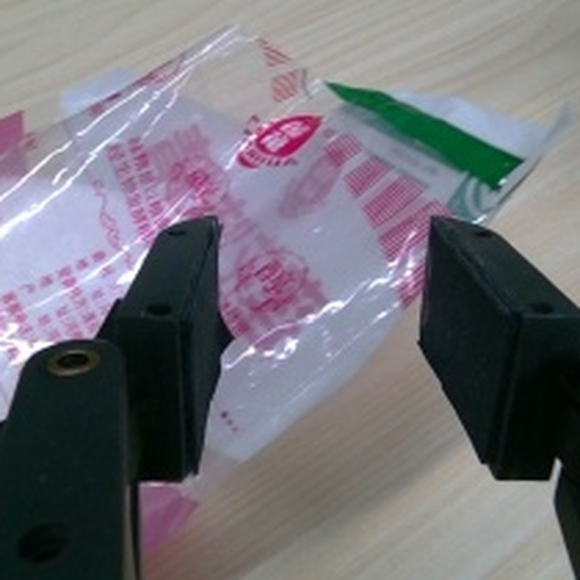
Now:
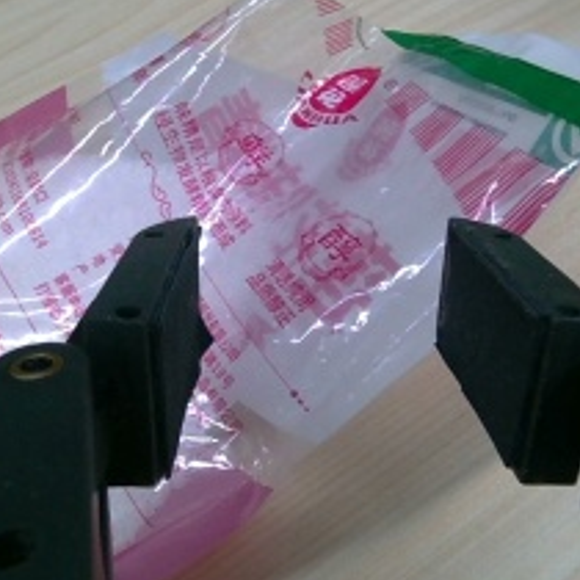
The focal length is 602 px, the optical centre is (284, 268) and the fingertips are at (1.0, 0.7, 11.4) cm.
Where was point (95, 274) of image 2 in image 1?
[42, 294]
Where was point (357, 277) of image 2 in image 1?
[289, 309]
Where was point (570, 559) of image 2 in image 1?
[469, 573]
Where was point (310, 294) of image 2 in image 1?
[244, 322]
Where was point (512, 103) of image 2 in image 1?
[433, 159]
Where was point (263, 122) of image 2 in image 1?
[211, 159]
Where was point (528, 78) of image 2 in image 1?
[449, 138]
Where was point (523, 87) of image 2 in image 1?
[444, 145]
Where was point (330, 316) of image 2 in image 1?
[261, 343]
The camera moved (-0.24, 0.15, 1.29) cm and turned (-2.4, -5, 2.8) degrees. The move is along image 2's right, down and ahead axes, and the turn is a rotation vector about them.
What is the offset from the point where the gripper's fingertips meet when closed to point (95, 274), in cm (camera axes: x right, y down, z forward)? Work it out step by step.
In image 1: (42, 294)
Lens distortion: small
With the camera's turn undone = (42, 294) rotated by (2.4, 5, -2.8) degrees = (102, 279)
Shift in x = 102 - 95 = 7 px, too small to triangulate
Estimated depth ≈ 15.2 cm
Right of the camera = (x - centre x) · depth / focal length = (95 - 284) · 15.2 / 602 = -4.8 cm
Down from the camera = (y - centre y) · depth / focal length = (274 - 268) · 15.2 / 602 = 0.2 cm
Offset = (right, down, depth) - fingertips = (-4.8, 0.2, 15.2) - (1.0, 0.7, 11.4) = (-5.8, -0.5, 3.8) cm
Between the fingers? no
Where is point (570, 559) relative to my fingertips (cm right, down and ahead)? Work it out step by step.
In image 1: (469, 573)
Lens distortion: small
With the camera's turn undone = (469, 573) rotated by (2.4, 5, -2.8) degrees = (538, 540)
Shift in x = 538 - 570 = -32 px
Pixels from centre = 538 - 284 = 254 px
Depth = (focal length · move right - pixels from centre · move ahead) / shift = (602 · (-0.24) - 254 · 1.29) / (-32) = (-144.48 - 327.66) / (-32) = -472.14 / (-32) = 14.8 cm
Right of the camera = (x - centre x) · depth / focal length = (570 - 284) · 14.8 / 602 = 7.0 cm
Down from the camera = (y - centre y) · depth / focal length = (559 - 268) · 14.8 / 602 = 7.2 cm
Offset = (right, down, depth) - fingertips = (7.0, 7.2, 14.8) - (1.0, 0.7, 11.4) = (6.0, 6.5, 3.4) cm
Between the fingers? no
